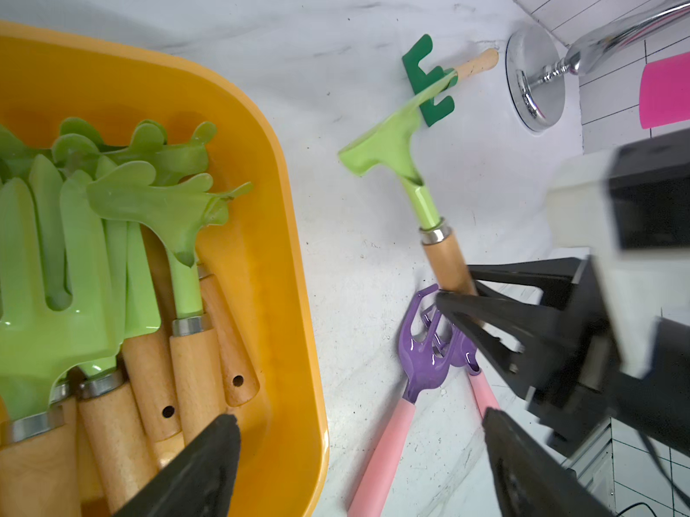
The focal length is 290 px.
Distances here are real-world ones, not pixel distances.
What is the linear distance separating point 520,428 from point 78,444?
20.2cm

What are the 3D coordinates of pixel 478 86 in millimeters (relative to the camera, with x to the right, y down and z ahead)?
(177, -214, 382)

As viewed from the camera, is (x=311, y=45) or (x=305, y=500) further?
(x=311, y=45)

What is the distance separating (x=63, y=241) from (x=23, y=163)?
0.123 ft

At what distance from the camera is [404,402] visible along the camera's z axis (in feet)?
0.89

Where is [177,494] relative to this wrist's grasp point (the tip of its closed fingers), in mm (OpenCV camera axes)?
(-40, -1, -29)

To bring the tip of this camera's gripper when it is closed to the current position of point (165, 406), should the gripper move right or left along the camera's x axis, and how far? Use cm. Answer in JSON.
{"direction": "left", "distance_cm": 10.0}

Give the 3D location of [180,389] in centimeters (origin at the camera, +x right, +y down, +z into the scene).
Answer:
(-8.7, 6.6, 15.7)

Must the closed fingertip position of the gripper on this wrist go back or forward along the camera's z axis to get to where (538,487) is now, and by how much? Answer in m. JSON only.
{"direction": "back", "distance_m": 0.031}

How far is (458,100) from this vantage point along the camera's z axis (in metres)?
0.36

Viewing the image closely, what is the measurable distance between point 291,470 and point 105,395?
111mm

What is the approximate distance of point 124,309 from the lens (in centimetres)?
14.9

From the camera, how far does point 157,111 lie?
0.16 metres

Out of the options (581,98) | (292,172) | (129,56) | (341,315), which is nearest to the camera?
(129,56)

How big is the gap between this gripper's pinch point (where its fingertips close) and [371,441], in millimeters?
207

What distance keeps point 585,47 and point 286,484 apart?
0.60 meters

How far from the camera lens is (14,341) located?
130 mm

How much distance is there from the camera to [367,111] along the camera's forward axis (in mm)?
278

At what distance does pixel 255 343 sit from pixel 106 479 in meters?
0.10

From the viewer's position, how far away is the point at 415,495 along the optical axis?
29.9 centimetres

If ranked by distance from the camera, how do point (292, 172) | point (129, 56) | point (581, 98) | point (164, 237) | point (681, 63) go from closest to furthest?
point (129, 56) → point (164, 237) → point (292, 172) → point (681, 63) → point (581, 98)

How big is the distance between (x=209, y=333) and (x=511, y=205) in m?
0.42

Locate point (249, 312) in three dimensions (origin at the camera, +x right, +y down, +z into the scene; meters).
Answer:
(-0.067, 0.036, 0.210)

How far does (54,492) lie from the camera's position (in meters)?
0.13

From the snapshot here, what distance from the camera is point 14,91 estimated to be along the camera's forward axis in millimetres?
129

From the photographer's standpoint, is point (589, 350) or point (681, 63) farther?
point (681, 63)

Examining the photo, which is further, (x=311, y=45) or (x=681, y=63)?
(x=681, y=63)
